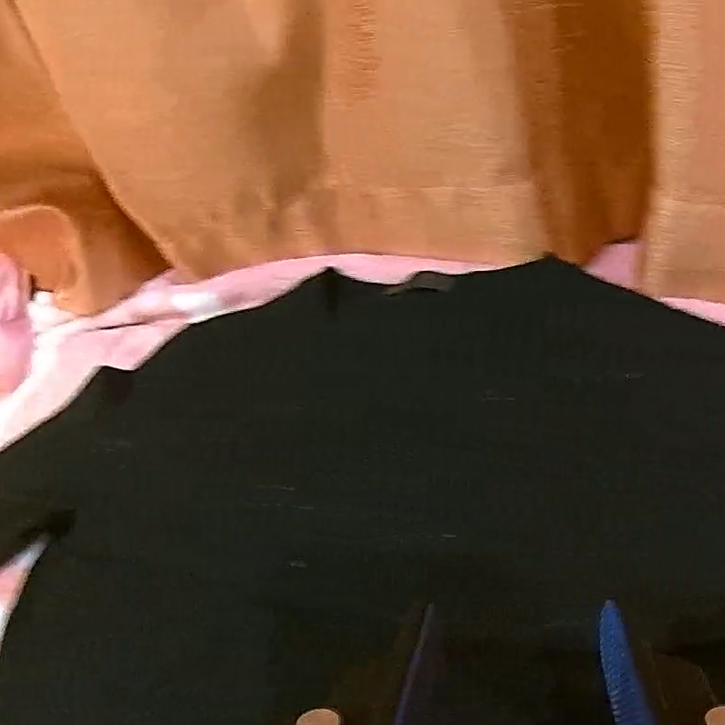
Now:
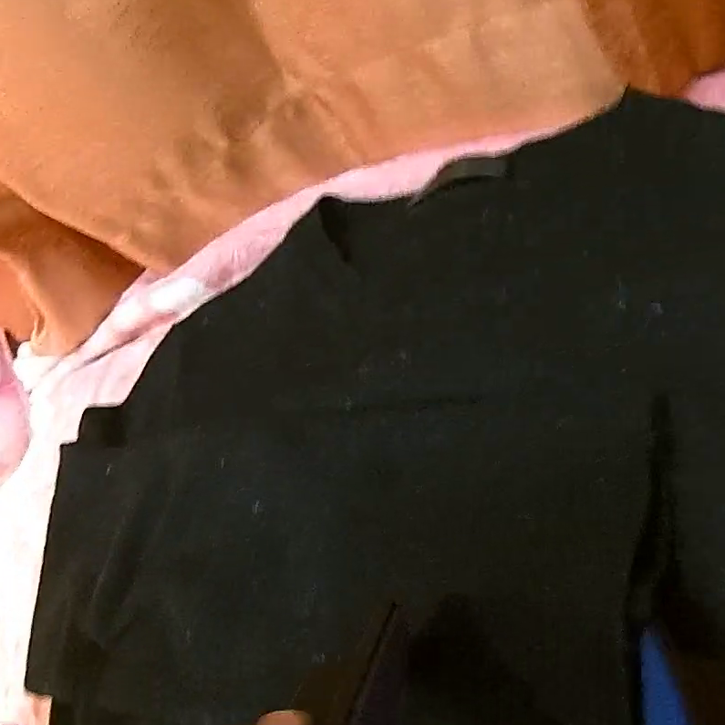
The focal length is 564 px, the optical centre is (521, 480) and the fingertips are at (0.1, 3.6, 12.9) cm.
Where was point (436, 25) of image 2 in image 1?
[434, 177]
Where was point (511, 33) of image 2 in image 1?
[481, 198]
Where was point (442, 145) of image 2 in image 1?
[417, 257]
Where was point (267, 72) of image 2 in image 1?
[315, 166]
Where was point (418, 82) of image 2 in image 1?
[412, 210]
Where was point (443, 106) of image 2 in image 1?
[425, 231]
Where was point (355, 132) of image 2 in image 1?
[361, 228]
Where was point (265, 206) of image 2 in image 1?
[283, 259]
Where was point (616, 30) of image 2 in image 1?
[554, 208]
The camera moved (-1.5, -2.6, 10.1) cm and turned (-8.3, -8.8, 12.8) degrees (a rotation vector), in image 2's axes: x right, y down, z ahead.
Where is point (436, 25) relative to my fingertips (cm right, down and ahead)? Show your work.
Same point in image 1: (434, 177)
Lens distortion: too large to triangulate
Depth by eye: about 16.4 cm
Right of the camera: about -3.3 cm
Down from the camera: about -17.7 cm
Offset = (right, down, depth) - fingertips = (-3.3, -17.7, 16.4) - (0.1, 3.6, 12.9) = (-3.4, -21.3, 3.5) cm
If I closed now, would that point be between the fingertips? no
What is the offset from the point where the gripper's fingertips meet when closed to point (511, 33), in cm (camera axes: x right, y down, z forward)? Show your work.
Same point in image 1: (481, 198)
Lens distortion: too large to triangulate
Depth by eye: about 16.5 cm
Right of the camera: about -0.4 cm
Down from the camera: about -17.1 cm
Offset = (right, down, depth) - fingertips = (-0.4, -17.1, 16.5) - (0.1, 3.6, 12.9) = (-0.5, -20.7, 3.6) cm
If I closed now, would that point be between the fingertips? no
